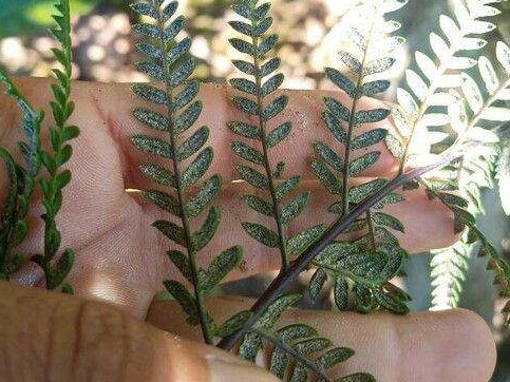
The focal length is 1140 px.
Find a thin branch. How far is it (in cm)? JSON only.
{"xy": [327, 239], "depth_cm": 25.1}
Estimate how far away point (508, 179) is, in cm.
24.5
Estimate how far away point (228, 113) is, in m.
0.28
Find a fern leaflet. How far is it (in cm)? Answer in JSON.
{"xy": [172, 122], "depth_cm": 25.2}
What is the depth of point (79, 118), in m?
0.28
